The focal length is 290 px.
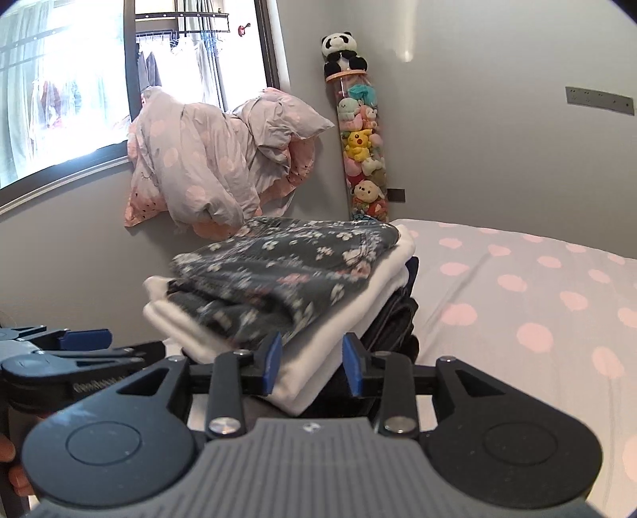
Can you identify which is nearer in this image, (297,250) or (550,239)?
(297,250)

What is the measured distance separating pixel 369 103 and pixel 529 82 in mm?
969

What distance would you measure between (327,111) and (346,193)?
0.561m

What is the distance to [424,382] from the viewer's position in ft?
0.266

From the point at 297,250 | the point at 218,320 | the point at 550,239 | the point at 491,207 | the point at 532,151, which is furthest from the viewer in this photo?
the point at 491,207

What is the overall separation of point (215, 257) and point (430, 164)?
5.291 ft

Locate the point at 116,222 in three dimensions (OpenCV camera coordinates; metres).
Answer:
(-0.787, -0.181, 1.004)

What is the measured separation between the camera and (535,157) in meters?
1.118

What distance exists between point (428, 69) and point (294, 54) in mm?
798

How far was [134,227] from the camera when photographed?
3.480 ft

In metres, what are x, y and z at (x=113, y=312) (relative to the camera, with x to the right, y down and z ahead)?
(-0.843, 0.195, 1.048)

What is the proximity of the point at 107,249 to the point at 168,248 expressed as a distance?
10.96 inches

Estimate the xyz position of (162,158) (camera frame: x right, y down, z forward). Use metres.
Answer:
(-0.521, -0.381, 0.896)

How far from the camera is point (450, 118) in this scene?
1.387 m

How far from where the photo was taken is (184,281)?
12.22 inches

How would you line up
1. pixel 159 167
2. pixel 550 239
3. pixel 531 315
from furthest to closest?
pixel 159 167, pixel 550 239, pixel 531 315

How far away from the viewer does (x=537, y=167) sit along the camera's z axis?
44.39 inches

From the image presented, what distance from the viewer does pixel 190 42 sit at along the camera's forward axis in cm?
164.7

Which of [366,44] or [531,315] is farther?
[366,44]

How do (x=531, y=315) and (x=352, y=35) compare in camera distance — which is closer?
(x=531, y=315)

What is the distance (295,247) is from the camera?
1.046ft

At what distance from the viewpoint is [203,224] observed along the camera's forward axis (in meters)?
1.108

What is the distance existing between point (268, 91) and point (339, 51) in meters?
0.562
